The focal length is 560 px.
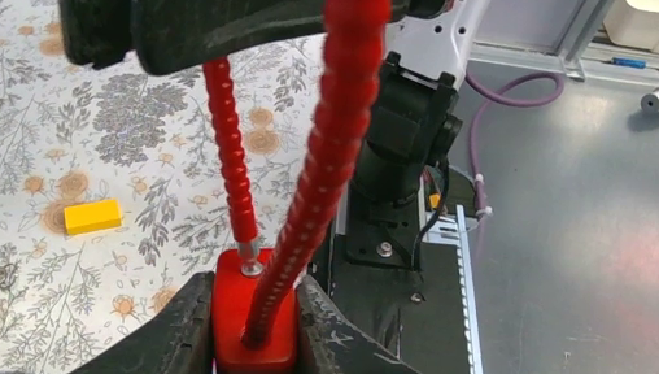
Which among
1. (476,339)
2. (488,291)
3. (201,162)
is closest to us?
(476,339)

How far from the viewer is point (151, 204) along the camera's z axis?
0.53m

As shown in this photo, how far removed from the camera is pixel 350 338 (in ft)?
0.32

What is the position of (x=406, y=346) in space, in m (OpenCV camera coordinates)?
(0.063, 0.133, 0.472)

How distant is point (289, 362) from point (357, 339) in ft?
0.06

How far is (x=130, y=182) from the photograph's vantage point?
1.790 feet

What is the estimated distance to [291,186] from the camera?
22.62 inches

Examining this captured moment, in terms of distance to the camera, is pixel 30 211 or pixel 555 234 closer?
pixel 30 211

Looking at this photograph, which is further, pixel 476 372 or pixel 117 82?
pixel 117 82

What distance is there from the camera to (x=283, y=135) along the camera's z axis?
62.6 centimetres

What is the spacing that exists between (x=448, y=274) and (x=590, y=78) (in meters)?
0.41

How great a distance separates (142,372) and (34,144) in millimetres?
564

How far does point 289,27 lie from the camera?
0.345ft

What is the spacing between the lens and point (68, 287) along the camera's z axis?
457 mm

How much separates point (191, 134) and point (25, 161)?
0.575 feet

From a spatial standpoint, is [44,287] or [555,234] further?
[555,234]

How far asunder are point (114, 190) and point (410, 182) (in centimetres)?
29.1

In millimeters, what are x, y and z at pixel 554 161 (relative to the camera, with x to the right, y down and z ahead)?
(250, -27, 663)

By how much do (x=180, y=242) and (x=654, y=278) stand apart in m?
0.46

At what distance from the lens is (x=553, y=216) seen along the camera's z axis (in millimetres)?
605

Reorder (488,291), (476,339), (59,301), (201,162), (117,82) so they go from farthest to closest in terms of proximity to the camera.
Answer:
(117,82) > (201,162) > (488,291) > (476,339) > (59,301)

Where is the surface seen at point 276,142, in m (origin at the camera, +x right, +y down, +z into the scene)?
(-0.060, -0.049, 0.618)

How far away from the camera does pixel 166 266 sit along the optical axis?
1.599 feet
